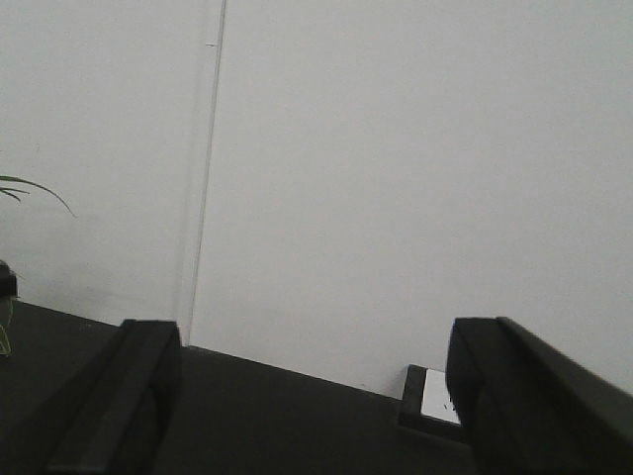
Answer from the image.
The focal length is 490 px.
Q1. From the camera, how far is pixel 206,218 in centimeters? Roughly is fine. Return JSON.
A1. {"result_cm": 93}

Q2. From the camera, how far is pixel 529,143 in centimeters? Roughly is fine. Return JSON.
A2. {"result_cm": 78}

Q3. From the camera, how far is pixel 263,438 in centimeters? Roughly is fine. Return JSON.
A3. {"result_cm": 69}

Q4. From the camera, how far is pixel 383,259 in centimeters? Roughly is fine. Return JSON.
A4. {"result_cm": 85}

